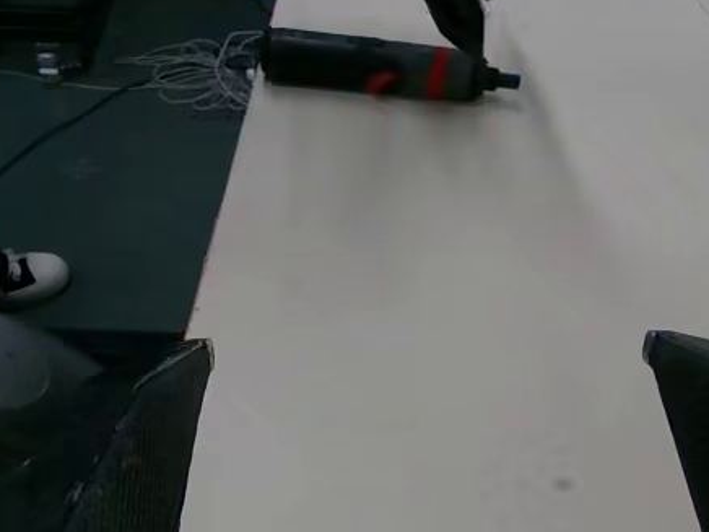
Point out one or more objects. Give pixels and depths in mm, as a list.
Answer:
- screwdriver (378,67): 439 mm

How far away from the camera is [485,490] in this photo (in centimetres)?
24.7

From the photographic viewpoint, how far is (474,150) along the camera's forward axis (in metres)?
0.408

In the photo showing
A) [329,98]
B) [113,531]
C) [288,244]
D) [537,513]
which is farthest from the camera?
[329,98]

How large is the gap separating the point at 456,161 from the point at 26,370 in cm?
30.1

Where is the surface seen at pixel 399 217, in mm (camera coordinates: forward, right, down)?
(359, 26, -27)

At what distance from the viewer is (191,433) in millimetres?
93

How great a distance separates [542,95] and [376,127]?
13.0 cm

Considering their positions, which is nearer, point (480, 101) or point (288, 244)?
point (288, 244)

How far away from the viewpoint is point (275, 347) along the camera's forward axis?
0.291m

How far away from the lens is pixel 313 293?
1.034 ft

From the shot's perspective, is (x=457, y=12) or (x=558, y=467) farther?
(x=457, y=12)

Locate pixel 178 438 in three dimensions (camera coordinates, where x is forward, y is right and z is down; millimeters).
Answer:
(86, -24, 24)

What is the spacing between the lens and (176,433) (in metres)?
0.085

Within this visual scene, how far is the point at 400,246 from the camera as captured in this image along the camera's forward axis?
0.343 m

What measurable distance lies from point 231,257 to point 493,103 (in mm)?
227

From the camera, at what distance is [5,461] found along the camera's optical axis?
391 millimetres
